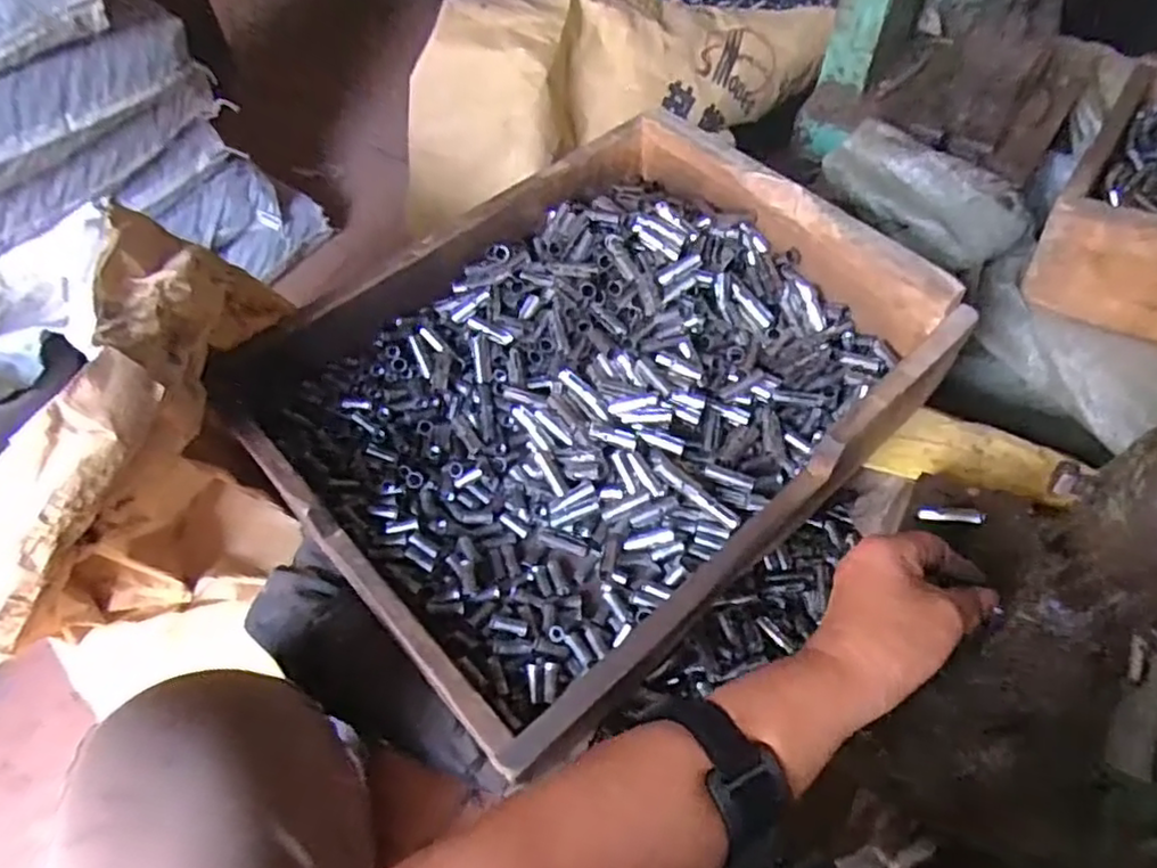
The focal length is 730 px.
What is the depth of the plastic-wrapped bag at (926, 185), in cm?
67.3
